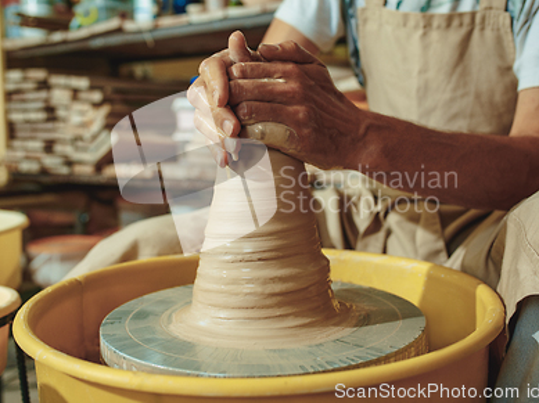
Judging from the image, how far is the wooden shelf at (x=150, y=40) from the pottery wheel at (x=186, y=357)? 113.8 centimetres
If you measured the pottery wheel with a tape, what would you get along its longest side? 32.6 centimetres
Which one is farther, camera-wise: the pottery wheel or the wooden shelf at (x=150, y=40)? the wooden shelf
